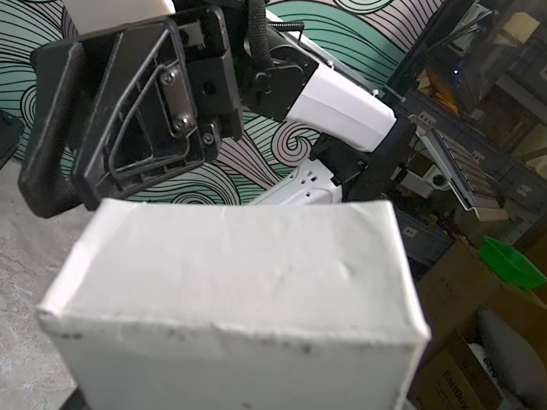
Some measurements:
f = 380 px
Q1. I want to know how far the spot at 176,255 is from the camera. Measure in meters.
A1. roughly 0.086 m

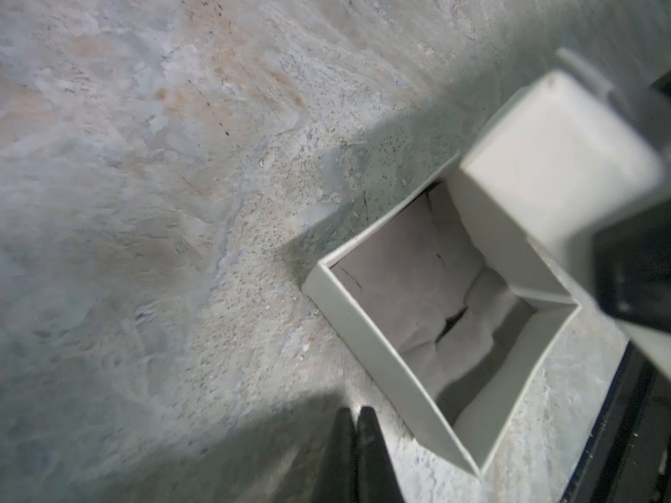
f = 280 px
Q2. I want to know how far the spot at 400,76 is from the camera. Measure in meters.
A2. roughly 0.156 m

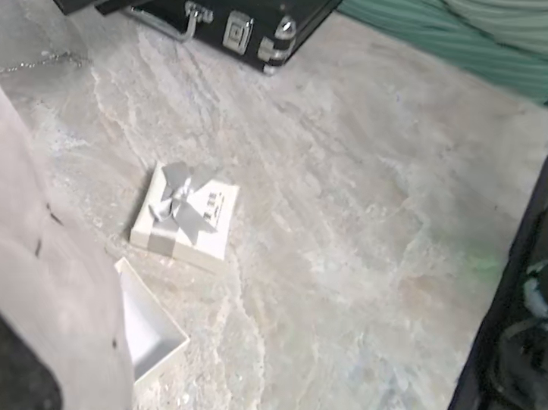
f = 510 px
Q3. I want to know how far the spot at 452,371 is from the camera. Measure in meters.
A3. roughly 0.435 m

